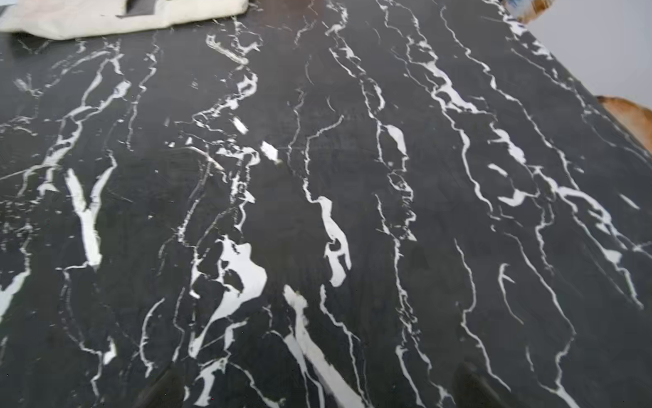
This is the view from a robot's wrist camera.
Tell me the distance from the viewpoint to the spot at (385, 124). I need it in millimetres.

Somewhere near 202mm.

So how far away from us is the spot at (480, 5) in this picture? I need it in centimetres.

About 28.5cm.

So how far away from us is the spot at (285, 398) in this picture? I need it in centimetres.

I'd estimate 11.5cm.

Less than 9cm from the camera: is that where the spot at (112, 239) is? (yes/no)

no

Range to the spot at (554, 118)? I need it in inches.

About 8.0in.

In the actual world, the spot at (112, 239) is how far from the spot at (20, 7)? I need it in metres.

They're about 0.305m apart.

